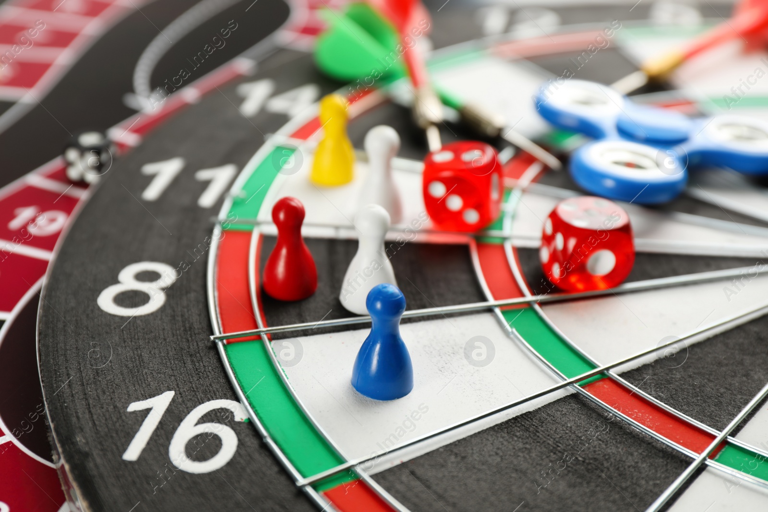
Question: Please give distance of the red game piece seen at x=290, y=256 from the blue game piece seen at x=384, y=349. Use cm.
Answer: 3.8 centimetres

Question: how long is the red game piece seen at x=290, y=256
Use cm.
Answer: 2.3 centimetres

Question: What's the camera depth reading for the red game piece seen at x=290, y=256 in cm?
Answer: 24.5 centimetres

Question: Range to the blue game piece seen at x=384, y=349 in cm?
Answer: 22.0 centimetres

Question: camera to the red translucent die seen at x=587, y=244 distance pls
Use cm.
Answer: 24.7 centimetres

